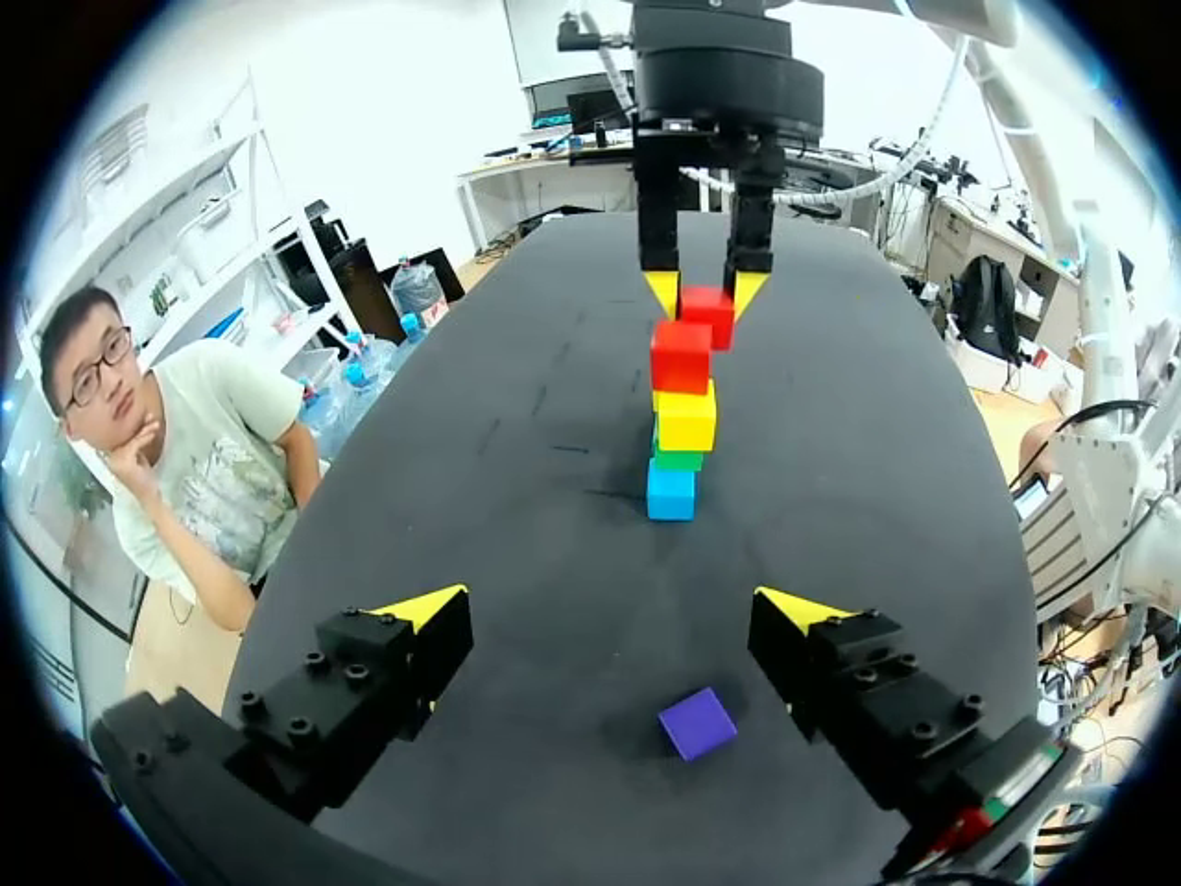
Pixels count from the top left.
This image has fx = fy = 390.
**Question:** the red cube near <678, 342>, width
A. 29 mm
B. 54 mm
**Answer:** A.

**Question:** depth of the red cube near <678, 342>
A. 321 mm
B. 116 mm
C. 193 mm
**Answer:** C.

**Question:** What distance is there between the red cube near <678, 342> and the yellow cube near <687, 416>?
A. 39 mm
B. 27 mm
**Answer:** A.

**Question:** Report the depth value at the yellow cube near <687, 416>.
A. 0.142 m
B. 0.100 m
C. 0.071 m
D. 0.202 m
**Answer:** D.

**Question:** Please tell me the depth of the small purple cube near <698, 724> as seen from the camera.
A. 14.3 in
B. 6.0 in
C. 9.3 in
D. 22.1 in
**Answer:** B.

